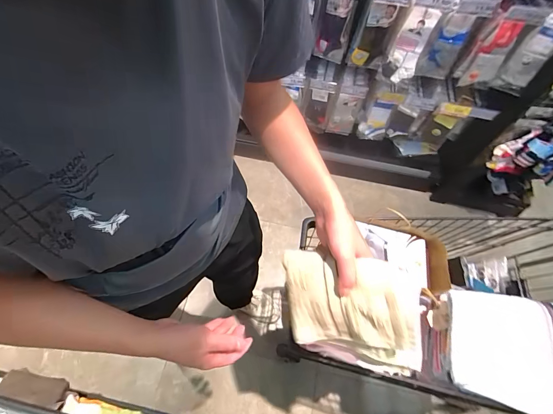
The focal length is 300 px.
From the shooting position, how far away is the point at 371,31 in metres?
1.01

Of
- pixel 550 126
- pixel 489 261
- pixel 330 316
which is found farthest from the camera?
pixel 550 126

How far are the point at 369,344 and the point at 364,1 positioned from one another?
1.08 m

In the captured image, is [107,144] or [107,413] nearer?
[107,144]

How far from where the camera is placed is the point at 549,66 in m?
0.97

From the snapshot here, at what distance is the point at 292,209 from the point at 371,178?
47.5 centimetres

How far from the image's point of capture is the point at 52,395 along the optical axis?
2.911 feet

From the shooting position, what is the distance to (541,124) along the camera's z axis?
107.3 centimetres

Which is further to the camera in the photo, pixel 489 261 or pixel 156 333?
pixel 489 261

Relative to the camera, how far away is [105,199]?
10.12 inches

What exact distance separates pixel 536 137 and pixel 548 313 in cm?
79.2

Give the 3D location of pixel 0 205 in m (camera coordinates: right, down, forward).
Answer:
(-0.191, -0.001, 0.201)

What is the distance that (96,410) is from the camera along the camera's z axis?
883 millimetres

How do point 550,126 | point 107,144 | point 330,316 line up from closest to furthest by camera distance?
point 107,144 → point 330,316 → point 550,126

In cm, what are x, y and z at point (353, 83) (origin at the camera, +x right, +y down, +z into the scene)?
(30.4, -49.5, 120.7)

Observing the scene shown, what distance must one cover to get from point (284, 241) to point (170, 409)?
2.596 feet

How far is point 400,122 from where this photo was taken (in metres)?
1.36

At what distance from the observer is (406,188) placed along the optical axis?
5.336ft

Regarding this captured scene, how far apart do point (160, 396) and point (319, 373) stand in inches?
24.10

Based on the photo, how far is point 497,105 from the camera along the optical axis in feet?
3.82

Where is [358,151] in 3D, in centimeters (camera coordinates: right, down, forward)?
(42.7, -29.6, 160.5)

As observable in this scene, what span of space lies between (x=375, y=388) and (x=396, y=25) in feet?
4.40

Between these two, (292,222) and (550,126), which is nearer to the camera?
(550,126)
